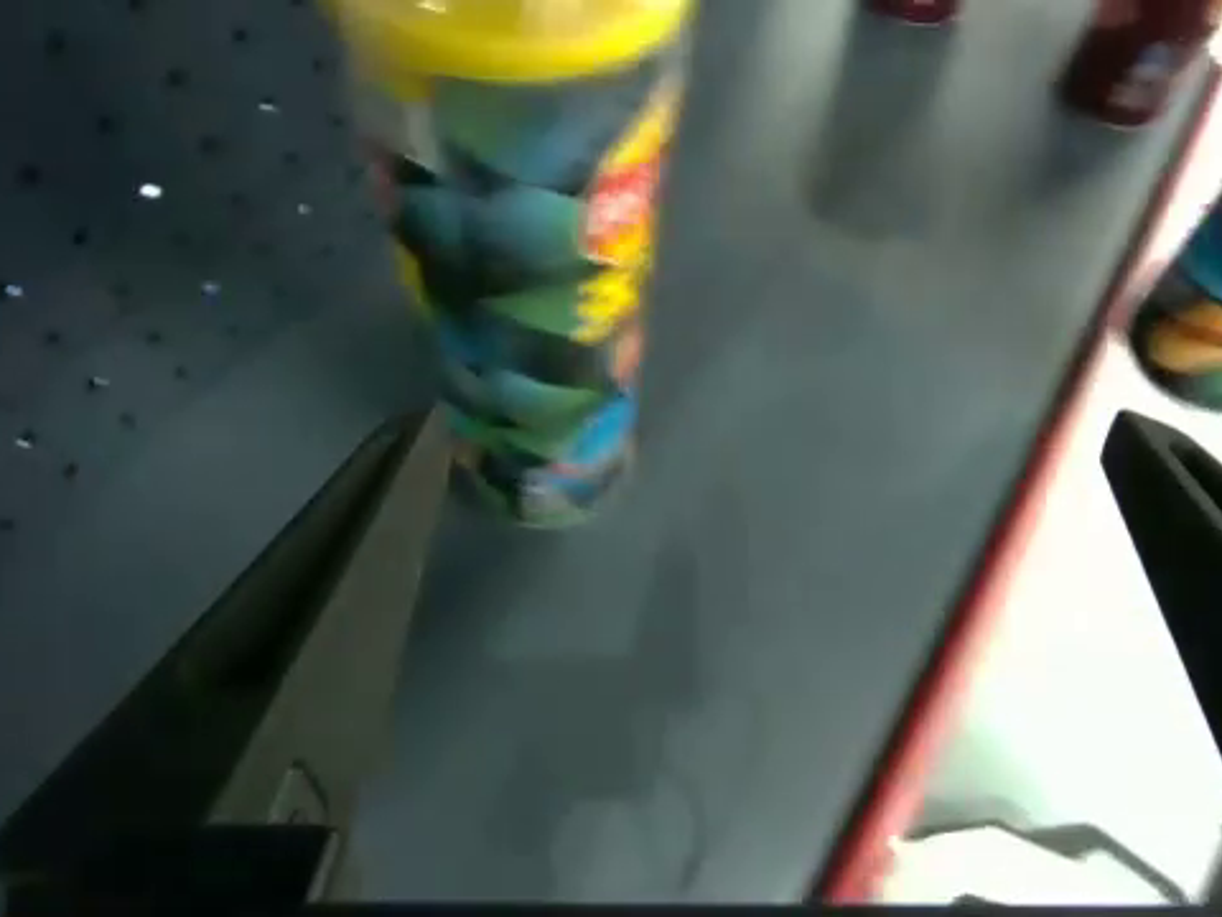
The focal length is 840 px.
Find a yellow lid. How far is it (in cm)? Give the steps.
Location: (474, 39)
Edges: (357, 42), (668, 42)
Apparent size = 668 − 357 = 311 px
True size ≈ 5.6 cm
Distance = focal length × true size ÷ apparent size = 840 × 5.6 ÷ 311 = 15.1 cm
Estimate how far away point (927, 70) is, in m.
0.48
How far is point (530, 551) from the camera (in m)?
0.31
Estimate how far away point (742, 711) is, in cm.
29.4
